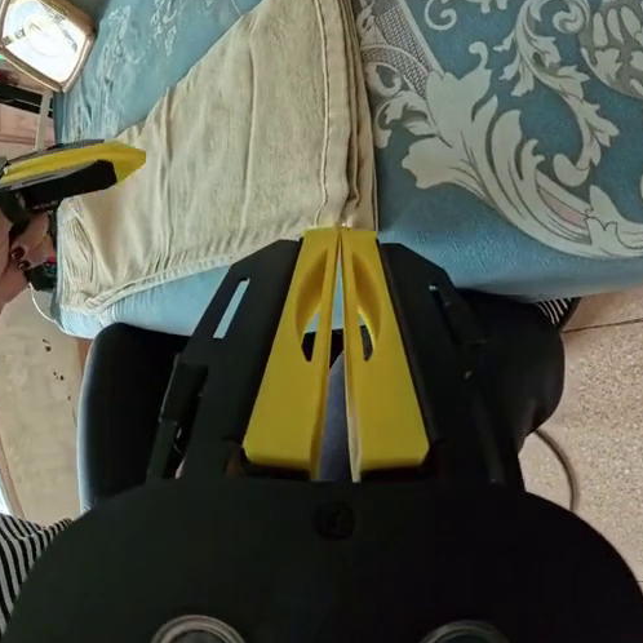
Query: What distance is pixel (x=22, y=319) from the camera at? A rough figure will do.
Result: 2.81m
Query: Can you tell how far pixel (x=212, y=151) is from the camera? A rough figure will do.
Result: 0.34m
Query: depth from camera for pixel (x=169, y=231)
A rough figure will do.
Result: 0.42m
Query: Compute the depth of pixel (x=502, y=92) in camera coordinates. A rough figure will do.
Result: 0.15m
Query: Camera distance of pixel (x=125, y=97)? A rough figure will do.
Result: 0.58m
Query: What depth would a depth sensor at the camera report for pixel (x=489, y=287)? A rough figure will do.
Result: 0.19m
